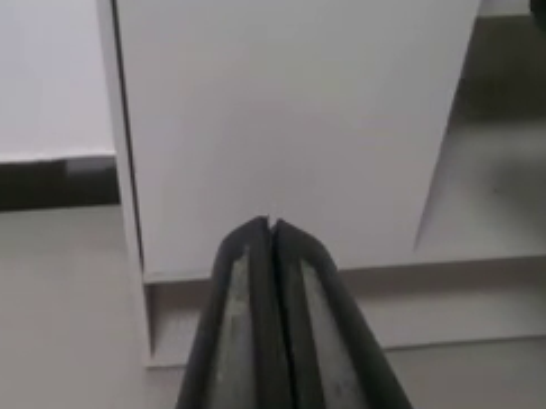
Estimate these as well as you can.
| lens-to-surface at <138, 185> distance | 19.1 in |
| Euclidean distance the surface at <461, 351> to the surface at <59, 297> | 14.9 in |
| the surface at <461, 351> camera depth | 26.7 in |
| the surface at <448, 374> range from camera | 25.9 in |
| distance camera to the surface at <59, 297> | 26.5 in |
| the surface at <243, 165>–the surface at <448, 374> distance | 11.8 in |
